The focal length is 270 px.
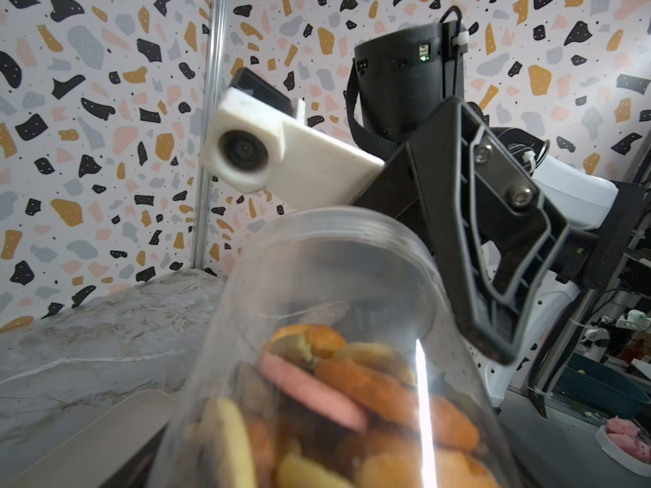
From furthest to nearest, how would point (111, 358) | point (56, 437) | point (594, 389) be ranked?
point (594, 389)
point (111, 358)
point (56, 437)

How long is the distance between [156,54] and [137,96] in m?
0.096

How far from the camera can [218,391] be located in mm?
61

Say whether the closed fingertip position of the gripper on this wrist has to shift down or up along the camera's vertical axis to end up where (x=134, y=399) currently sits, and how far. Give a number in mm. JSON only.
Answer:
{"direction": "down", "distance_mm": 166}

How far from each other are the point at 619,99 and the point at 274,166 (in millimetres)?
773

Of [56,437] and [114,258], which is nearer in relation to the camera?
[56,437]

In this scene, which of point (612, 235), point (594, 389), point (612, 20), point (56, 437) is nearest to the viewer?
point (612, 235)

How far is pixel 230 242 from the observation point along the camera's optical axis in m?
0.872

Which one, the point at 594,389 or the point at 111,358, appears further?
the point at 594,389

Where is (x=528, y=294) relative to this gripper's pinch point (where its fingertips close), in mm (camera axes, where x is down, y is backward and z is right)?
(-39, 12, 59)

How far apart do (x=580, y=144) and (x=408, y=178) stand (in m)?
0.698

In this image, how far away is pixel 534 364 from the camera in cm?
62.2

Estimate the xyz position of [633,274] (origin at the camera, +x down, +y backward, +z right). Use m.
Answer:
(0.056, -0.509, 0.603)

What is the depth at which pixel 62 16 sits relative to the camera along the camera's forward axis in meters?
0.479

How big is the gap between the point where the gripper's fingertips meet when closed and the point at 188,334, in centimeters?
58.3

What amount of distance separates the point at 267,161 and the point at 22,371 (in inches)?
22.42

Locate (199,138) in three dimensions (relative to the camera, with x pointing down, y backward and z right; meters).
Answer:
(-0.276, -0.793, -0.351)

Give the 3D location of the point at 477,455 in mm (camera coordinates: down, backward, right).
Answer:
(41, -53, 31)

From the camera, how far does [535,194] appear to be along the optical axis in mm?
100

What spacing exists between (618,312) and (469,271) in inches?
29.36

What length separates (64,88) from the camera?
19.83 inches

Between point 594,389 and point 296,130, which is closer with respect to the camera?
point 296,130

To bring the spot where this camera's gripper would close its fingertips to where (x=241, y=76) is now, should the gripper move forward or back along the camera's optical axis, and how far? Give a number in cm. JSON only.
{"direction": "forward", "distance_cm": 3.1}

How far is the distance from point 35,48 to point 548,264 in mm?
712

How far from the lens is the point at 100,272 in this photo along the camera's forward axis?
0.642 meters

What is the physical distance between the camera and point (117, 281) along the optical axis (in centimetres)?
68.2

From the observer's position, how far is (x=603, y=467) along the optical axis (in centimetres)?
50.2
